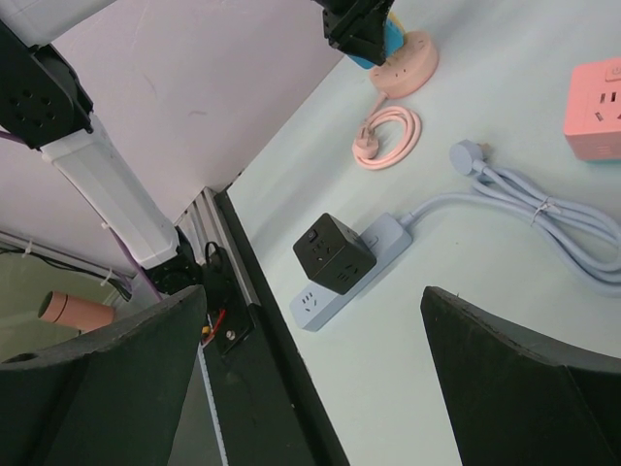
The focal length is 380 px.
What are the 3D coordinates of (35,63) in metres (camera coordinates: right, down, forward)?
(-0.236, -0.152, 0.323)

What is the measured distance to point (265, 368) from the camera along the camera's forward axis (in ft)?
1.646

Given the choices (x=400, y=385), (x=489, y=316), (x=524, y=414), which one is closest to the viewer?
(x=524, y=414)

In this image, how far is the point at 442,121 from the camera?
0.488m

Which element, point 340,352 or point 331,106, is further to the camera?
point 331,106

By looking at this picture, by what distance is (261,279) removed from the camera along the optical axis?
599 mm

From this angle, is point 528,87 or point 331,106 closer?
point 528,87

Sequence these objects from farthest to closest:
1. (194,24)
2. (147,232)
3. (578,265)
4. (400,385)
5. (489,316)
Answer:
1. (194,24)
2. (147,232)
3. (400,385)
4. (578,265)
5. (489,316)

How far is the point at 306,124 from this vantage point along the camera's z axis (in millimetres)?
690

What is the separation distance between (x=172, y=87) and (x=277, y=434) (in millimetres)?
603

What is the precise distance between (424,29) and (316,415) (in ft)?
1.885

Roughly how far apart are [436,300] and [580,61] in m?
0.420

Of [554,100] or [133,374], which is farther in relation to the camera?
[554,100]

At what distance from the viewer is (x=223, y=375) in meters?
0.549

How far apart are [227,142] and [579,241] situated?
65.9 cm

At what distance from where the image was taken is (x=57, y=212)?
743 millimetres

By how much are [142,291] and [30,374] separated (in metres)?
0.855

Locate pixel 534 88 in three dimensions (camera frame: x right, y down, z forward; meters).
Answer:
(0.249, -0.171, 0.422)

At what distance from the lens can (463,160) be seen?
41.6 centimetres

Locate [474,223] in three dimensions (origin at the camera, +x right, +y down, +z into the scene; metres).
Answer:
(0.172, -0.018, 0.402)

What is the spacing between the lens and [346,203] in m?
0.540

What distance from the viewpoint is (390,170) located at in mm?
511

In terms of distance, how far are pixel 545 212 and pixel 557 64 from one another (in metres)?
0.193
